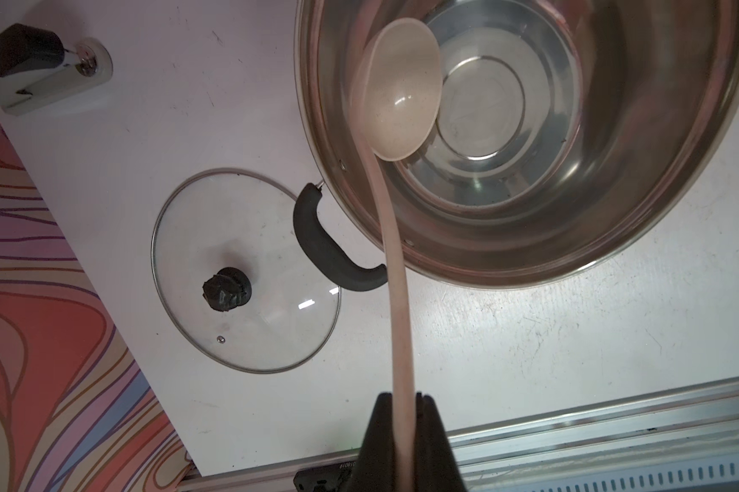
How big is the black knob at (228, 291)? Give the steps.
Real size ≈ 4.1 cm
Edge pixels: (217, 273), (237, 306)
Size in pixels = √((237 - 217)² + (306 - 273)²) = 39 px
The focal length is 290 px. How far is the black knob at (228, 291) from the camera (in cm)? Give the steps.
Distance = focal length × real size / size in pixels = 290 × 4.1 / 39 = 30.5 cm
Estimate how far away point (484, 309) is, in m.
0.341
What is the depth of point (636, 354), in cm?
33.2
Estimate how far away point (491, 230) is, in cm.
27.8
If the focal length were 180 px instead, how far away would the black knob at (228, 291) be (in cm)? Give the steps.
Distance = focal length × real size / size in pixels = 180 × 4.1 / 39 = 18.9 cm
